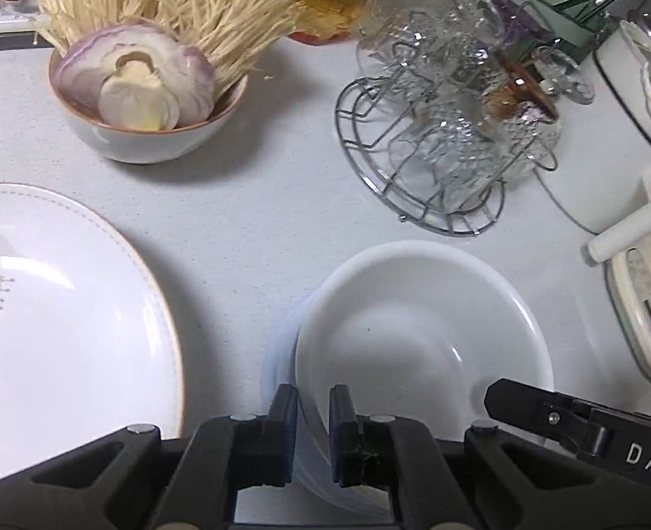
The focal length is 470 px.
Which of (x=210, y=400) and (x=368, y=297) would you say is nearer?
(x=368, y=297)

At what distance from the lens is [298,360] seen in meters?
0.170

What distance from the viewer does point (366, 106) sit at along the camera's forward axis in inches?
15.10

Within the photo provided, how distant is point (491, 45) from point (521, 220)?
190 mm

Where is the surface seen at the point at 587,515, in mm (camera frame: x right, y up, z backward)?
(41, -38, -57)

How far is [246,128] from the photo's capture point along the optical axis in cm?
32.7

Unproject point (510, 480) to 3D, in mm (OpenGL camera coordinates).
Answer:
(33, -38, -72)

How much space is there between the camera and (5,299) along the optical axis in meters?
0.191

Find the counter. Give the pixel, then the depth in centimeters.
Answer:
[255, 208], 30.0 centimeters

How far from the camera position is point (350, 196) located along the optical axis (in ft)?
1.105

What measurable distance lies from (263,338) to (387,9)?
335 mm

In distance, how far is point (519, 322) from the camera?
20.3cm

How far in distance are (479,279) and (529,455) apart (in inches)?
5.16

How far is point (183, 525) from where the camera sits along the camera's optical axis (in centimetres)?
5.9

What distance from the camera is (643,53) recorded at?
1.111 feet

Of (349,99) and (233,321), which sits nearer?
(233,321)

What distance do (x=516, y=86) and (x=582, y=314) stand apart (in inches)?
9.44

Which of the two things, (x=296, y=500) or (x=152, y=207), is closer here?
(x=296, y=500)
